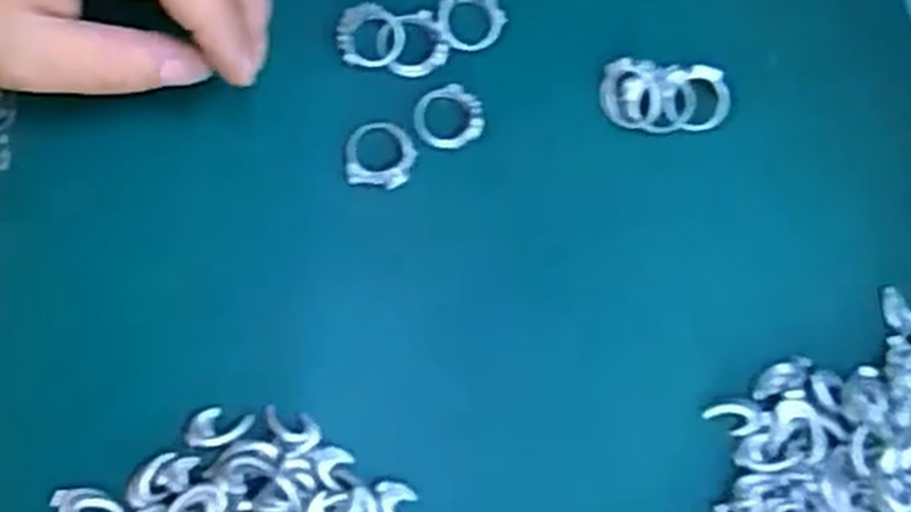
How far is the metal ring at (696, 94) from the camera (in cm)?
35.7
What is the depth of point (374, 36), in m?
0.353
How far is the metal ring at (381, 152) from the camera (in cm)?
34.7
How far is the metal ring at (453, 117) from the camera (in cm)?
35.1
